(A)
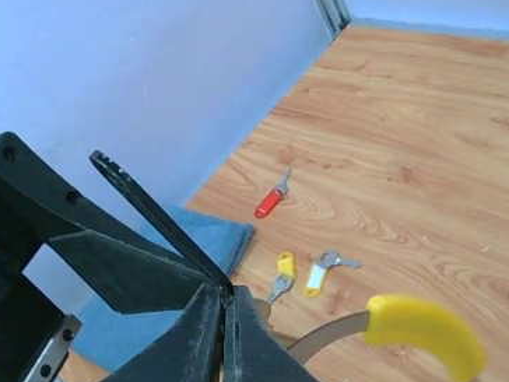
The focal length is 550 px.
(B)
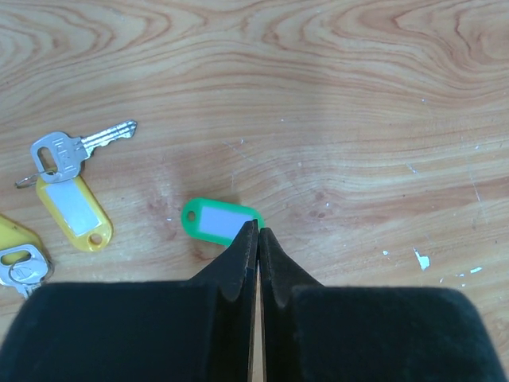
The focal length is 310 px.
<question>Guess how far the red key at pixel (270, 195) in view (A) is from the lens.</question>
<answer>74.1 cm, roughly.</answer>
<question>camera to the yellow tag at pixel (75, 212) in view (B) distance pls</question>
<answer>It's roughly 16.2 cm from the lens.</answer>
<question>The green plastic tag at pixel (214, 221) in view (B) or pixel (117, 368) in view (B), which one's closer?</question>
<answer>Looks like pixel (117, 368) in view (B).</answer>
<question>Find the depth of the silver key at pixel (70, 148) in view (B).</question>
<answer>Approximately 15.8 cm.</answer>
